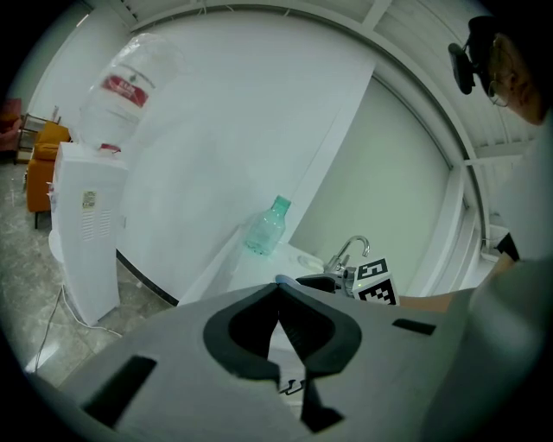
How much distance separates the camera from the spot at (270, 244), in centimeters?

approximately 51.4 cm

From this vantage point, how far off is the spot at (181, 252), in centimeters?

approximately 64.7 cm

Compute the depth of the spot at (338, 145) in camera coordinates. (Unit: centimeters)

approximately 60.3 cm

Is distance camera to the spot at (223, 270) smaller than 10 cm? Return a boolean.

false

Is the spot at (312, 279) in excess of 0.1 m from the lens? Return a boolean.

true

